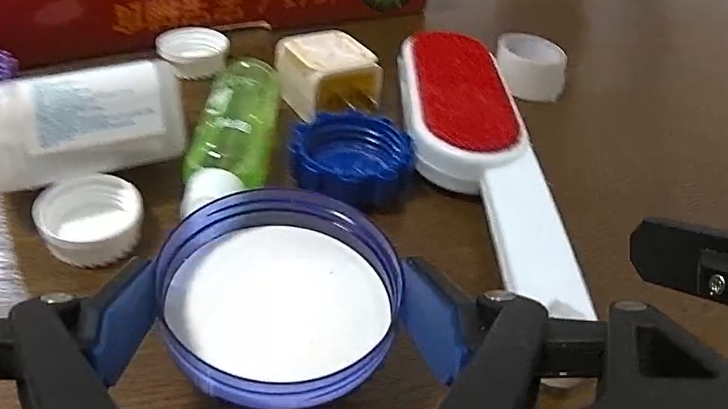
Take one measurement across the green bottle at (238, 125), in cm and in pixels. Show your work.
Real size ≈ 3.5 cm
Edges: (199, 116), (276, 134)
Size in pixels = sqrt((276 - 199)^2 + (134 - 116)^2) = 79 px
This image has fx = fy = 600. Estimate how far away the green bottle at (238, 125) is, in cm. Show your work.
Distance = focal length * real size / size in pixels = 600 * 3.5 / 79 = 26.6 cm
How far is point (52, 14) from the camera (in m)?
0.343
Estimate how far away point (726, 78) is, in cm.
39.8
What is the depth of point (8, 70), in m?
0.309
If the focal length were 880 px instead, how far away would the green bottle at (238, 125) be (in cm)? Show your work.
Distance = focal length * real size / size in pixels = 880 * 3.5 / 79 = 39.0 cm
